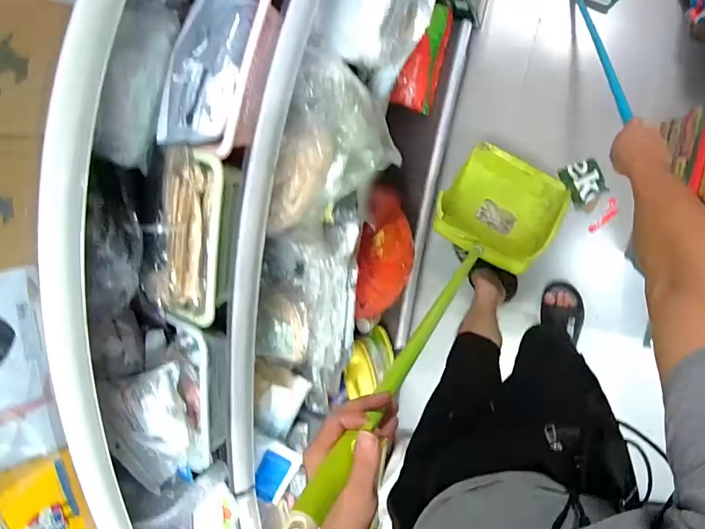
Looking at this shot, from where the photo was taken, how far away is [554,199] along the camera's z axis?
1.011 m

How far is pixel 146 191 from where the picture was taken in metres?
0.447

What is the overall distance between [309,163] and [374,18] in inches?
8.96

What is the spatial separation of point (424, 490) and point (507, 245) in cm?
67.3

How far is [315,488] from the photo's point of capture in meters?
0.318

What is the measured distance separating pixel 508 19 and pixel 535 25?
0.267 feet

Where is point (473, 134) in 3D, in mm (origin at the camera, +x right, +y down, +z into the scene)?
(325, -361, 1173)

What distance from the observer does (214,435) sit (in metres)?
0.537

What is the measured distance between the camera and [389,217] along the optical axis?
0.959 meters

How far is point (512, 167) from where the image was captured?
3.333 feet

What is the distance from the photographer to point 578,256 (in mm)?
1135

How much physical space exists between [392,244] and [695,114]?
732 millimetres

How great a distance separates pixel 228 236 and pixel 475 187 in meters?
0.724

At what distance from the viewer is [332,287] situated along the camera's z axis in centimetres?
79.9

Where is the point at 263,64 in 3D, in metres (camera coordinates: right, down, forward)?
(-0.113, -0.218, 0.467)

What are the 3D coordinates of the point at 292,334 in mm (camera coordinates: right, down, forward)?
(-104, 114, 743)

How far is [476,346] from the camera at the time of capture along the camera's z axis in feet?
2.917
